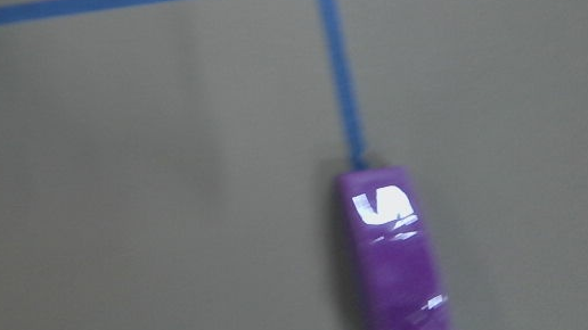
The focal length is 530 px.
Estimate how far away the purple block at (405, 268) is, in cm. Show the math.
True size ~ 3.7 cm
Edges: (359, 283), (434, 260)
Apparent size = sqrt((434 - 359)**2 + (283 - 260)**2) = 78 px
Depth = focal length * true size / apparent size = 530 * 3.7 / 78 = 25.1 cm
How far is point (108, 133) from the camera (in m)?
0.277
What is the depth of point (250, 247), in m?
0.272
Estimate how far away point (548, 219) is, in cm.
27.7
